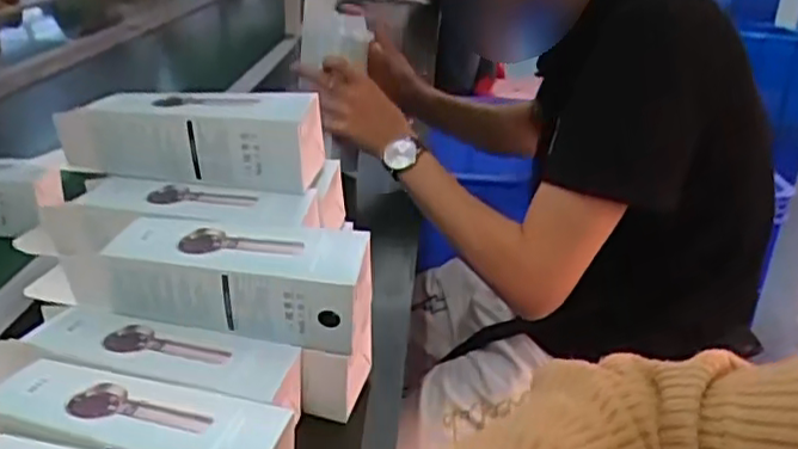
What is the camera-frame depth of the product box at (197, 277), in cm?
49.6
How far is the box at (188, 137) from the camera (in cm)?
55.3
